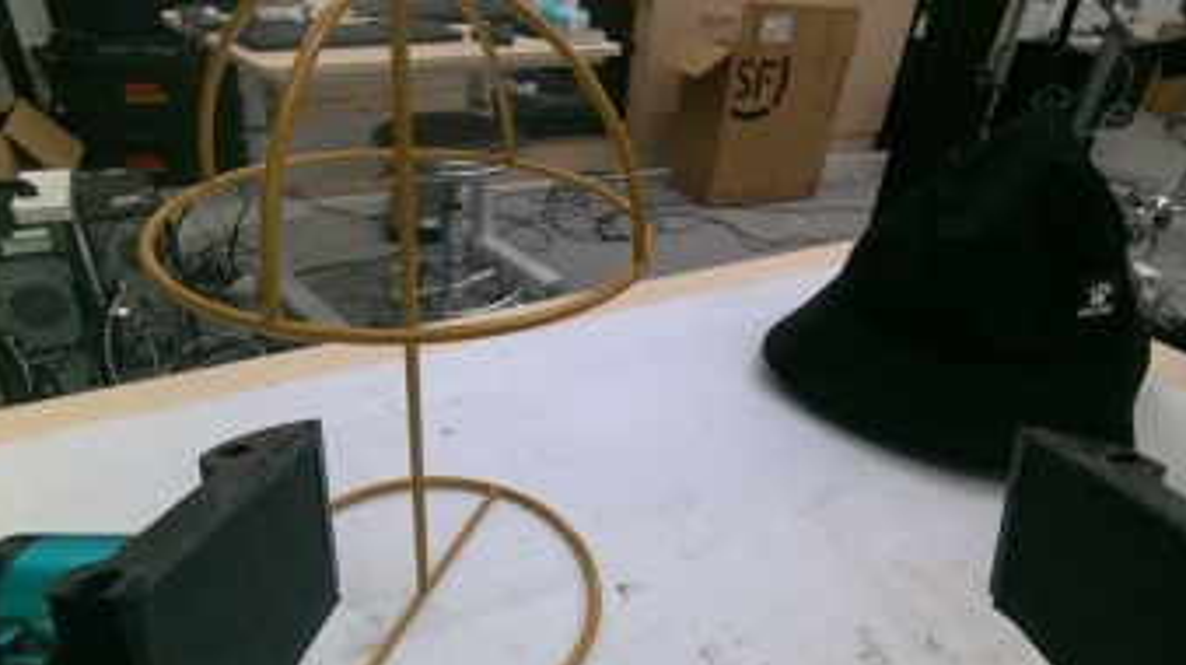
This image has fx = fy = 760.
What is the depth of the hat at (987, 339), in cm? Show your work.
Actual size: about 18.5 cm
Edge pixels: (864, 426), (1125, 244)
Size in the image = sqrt((1125 - 864)^2 + (426 - 244)^2) = 318 px
Depth = focal length * actual size / size in the image = 760 * 18.5 / 318 = 44.2 cm
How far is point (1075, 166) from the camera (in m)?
0.432
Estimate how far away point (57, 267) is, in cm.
129.6
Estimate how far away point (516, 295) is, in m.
1.849
